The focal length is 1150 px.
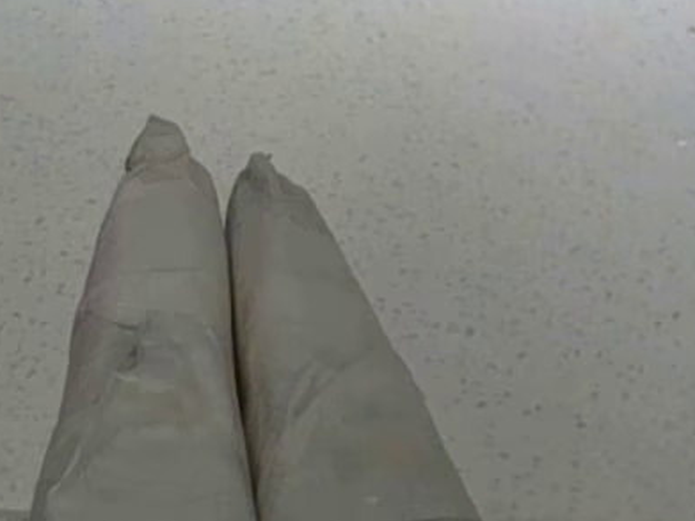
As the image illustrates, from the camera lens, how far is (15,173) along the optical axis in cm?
44.9

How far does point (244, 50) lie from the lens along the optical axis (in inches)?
21.45

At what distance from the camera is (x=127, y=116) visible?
49.2 centimetres

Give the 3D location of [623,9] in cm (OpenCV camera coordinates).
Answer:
(13.6, -12.8, 62.0)

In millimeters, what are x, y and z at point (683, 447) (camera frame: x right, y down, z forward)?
(108, 62, 403)

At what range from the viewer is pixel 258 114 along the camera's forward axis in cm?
50.9

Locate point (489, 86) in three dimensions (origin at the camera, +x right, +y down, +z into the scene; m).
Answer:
(0.062, -0.080, 0.550)

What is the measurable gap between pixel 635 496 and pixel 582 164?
174 mm

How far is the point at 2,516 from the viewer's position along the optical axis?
33.6 centimetres

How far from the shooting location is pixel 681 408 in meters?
0.42

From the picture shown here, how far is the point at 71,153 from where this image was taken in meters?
0.47

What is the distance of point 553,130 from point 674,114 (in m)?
0.06

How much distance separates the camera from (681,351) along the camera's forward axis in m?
0.44

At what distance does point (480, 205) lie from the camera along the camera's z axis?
481 mm
